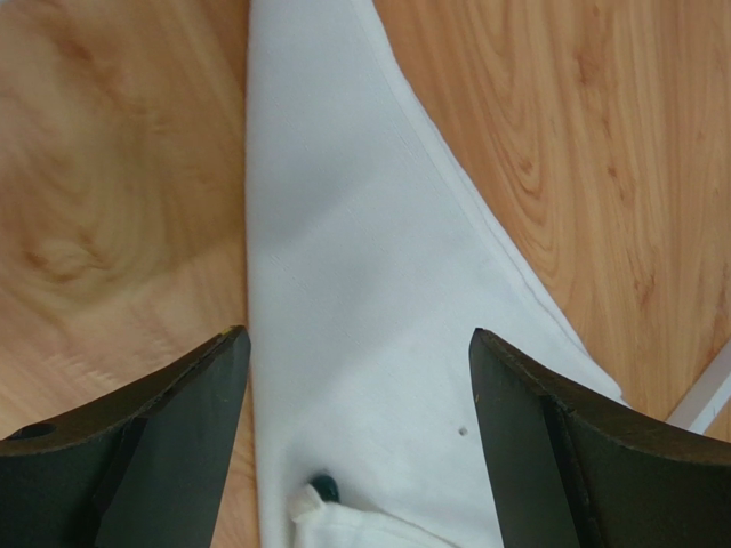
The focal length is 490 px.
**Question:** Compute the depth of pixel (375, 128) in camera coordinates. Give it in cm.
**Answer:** About 20.3 cm from the camera.

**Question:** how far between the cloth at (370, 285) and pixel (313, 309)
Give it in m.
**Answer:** Somewhere around 0.029 m.

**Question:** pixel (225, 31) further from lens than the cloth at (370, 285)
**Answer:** No.

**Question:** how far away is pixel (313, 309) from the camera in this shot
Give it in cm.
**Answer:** That's 20.9 cm.

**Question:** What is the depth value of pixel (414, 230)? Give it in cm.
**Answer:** It's roughly 22.7 cm from the lens.

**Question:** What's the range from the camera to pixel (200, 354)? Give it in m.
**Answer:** It's about 0.118 m away.

